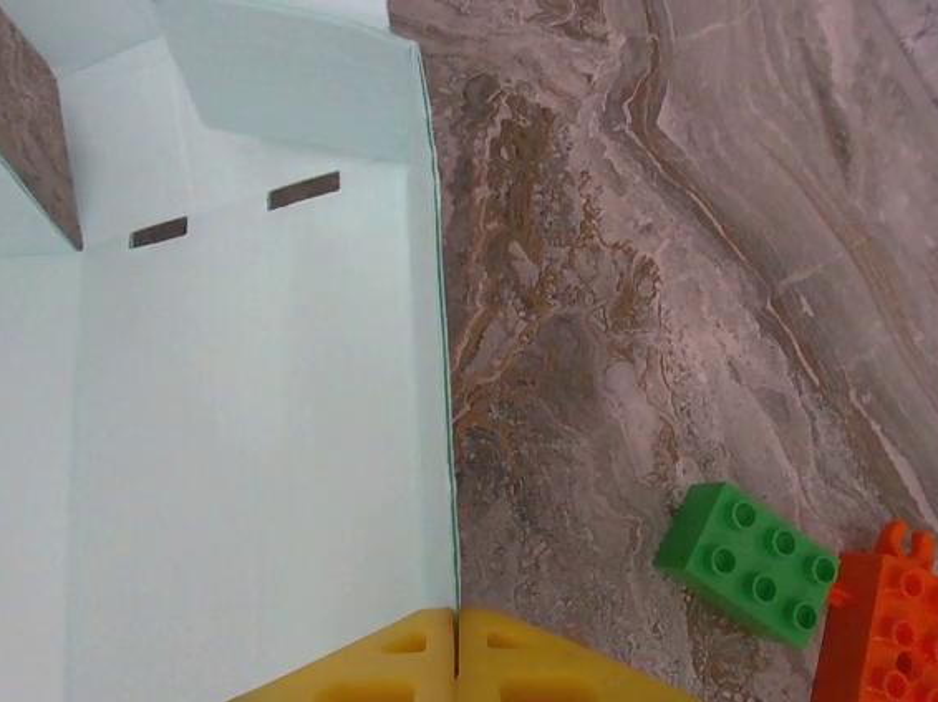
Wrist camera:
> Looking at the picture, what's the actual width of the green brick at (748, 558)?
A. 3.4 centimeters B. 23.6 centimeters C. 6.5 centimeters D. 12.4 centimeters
A
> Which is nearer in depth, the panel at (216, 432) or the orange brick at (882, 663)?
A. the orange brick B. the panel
B
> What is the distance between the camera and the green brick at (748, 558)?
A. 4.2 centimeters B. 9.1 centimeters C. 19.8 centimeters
C
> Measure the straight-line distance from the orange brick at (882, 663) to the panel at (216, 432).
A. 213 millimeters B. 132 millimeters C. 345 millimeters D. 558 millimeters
A
